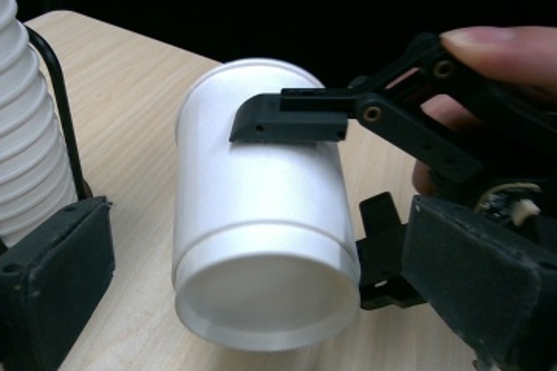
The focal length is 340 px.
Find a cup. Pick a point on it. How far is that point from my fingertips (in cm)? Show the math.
Where the fingertips would meet: pixel (262, 204), depth ≈ 11.2 cm
Cup: pixel (266, 263), depth ≈ 11.2 cm
Ahead = object depth - fingertip depth = 11.2 - 11.2 = 0.0 cm
Right of the fingertips ≈ 0.1 cm
Down from the fingertips ≈ 2.0 cm
Distance = sqrt(ahead^2 + right^2 + down^2) = sqrt(0.0^2 + 0.1^2 + 2.0^2) = 2.0 cm
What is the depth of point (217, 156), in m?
0.138
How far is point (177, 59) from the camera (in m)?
0.428
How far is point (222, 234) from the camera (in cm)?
11.7
